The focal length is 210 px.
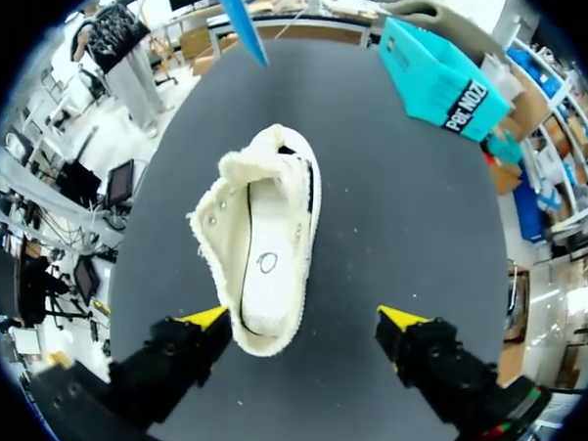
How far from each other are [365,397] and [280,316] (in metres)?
0.161

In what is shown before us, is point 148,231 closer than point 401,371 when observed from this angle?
No

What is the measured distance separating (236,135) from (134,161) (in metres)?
0.993

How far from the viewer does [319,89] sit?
351mm

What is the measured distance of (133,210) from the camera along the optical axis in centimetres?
26.8

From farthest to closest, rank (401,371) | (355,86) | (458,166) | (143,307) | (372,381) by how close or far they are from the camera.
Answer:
(355,86), (458,166), (143,307), (372,381), (401,371)

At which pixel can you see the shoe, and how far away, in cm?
(261, 239), 22.4 cm

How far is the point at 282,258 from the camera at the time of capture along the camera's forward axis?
0.214m

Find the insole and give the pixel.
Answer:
(240, 20)

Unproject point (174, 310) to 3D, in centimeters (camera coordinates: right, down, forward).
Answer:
(-15.7, 11.4, 21.6)

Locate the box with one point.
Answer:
(443, 73)

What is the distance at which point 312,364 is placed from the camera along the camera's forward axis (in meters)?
0.194

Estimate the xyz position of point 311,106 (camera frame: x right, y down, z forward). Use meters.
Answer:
(0.030, -0.208, 0.330)

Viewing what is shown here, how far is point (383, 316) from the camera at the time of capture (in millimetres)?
94

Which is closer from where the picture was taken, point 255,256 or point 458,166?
point 255,256

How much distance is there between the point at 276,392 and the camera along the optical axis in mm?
181

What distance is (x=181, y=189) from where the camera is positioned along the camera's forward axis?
0.904ft

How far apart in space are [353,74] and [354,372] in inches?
22.21

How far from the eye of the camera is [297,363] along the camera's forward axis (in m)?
0.195

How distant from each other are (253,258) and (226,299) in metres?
0.057
